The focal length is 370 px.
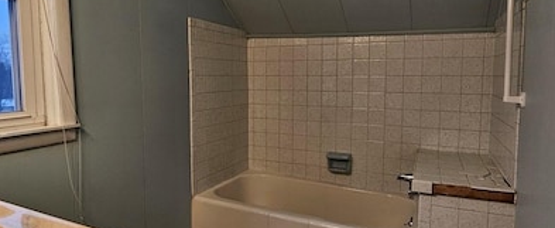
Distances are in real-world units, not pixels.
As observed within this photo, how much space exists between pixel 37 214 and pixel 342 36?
2286mm

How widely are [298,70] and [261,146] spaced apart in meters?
0.70

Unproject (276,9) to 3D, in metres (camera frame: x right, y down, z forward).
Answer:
(-0.01, -0.74, 2.61)

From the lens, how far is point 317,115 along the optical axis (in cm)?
289

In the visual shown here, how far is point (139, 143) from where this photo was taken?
200 cm

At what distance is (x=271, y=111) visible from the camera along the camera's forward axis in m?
3.02

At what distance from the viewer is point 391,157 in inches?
107

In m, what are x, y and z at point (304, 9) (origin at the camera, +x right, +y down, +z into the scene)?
(0.18, -0.72, 2.56)

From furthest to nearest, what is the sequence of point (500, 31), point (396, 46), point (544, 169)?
point (396, 46)
point (500, 31)
point (544, 169)

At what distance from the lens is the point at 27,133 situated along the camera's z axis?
1452mm

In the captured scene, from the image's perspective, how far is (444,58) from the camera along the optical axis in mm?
2530

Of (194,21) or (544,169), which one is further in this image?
(194,21)

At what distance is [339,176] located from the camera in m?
2.89

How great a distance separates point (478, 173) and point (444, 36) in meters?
0.97

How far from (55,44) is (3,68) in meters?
0.22

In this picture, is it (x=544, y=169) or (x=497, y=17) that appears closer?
(x=544, y=169)

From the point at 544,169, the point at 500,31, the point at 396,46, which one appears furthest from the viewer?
the point at 396,46

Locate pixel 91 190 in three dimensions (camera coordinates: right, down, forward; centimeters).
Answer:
(-89, 36, 175)

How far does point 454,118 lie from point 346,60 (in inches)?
32.6

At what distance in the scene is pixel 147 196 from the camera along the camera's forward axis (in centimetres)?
208

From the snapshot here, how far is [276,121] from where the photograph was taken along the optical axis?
3019 mm

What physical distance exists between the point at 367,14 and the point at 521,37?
3.33ft

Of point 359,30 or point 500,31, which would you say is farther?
point 359,30
